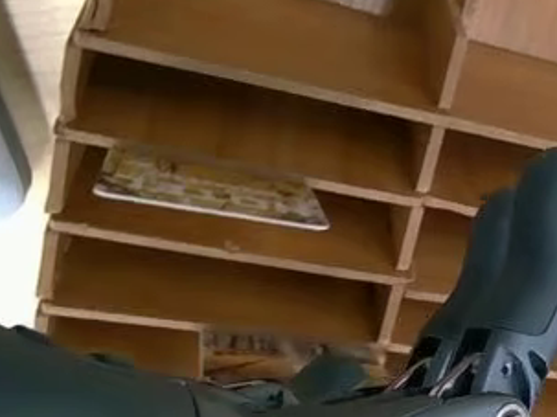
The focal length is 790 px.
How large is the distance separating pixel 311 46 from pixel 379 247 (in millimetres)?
65

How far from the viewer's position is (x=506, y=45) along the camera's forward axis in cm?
27.4

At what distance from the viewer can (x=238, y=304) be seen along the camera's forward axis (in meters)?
0.256

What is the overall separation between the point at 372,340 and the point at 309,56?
91 millimetres

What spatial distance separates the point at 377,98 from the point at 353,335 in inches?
3.05

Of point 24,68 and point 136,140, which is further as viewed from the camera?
point 24,68

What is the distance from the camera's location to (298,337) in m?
0.251

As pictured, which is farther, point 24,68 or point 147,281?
point 24,68

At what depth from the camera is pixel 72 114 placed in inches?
9.03

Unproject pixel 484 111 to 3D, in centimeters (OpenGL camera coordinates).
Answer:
(6.3, 3.0, -23.6)

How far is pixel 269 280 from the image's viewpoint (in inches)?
10.46

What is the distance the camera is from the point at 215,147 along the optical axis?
0.232m

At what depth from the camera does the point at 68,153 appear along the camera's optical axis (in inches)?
9.09

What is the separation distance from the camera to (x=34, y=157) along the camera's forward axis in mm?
366

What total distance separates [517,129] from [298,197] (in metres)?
0.070

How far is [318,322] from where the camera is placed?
25.6cm

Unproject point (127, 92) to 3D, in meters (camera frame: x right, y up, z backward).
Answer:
(-0.042, 0.033, -0.244)

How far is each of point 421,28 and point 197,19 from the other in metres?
0.074

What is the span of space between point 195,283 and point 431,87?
9.6cm

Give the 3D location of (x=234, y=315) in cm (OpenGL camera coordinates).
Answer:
(-1.3, -3.3, -25.2)
